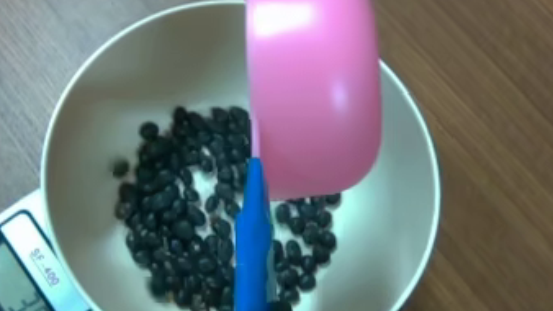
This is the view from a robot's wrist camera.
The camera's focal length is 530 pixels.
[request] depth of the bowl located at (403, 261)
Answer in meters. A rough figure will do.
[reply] 0.23 meters
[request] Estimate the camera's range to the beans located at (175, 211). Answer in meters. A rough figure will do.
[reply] 0.27 meters
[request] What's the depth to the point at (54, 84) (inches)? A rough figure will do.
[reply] 13 inches
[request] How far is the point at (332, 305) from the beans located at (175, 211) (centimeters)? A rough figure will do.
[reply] 9 centimeters
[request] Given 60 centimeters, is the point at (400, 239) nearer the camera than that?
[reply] yes
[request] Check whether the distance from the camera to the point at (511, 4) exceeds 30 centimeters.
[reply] yes
